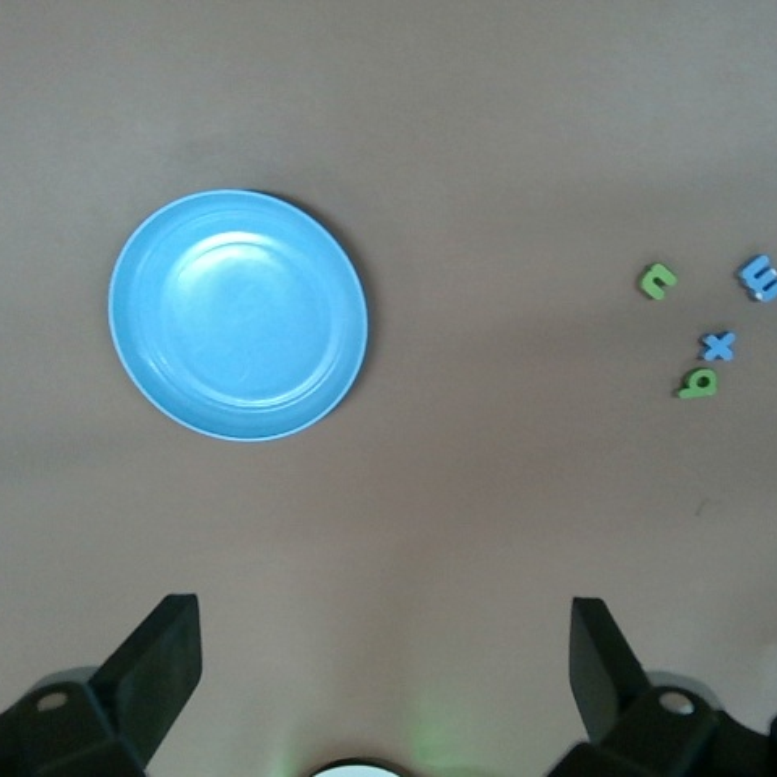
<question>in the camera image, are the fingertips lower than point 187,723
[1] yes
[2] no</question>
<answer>[2]</answer>
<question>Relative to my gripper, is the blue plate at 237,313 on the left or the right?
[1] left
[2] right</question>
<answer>[1]</answer>
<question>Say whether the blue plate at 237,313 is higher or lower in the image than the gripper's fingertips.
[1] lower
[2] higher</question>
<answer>[2]</answer>
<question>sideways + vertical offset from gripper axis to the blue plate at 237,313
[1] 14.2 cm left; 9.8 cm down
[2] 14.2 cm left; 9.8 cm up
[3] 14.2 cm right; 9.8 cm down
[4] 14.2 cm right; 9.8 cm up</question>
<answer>[2]</answer>
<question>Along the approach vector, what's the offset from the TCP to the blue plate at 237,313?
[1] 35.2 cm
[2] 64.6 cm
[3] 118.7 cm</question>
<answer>[1]</answer>
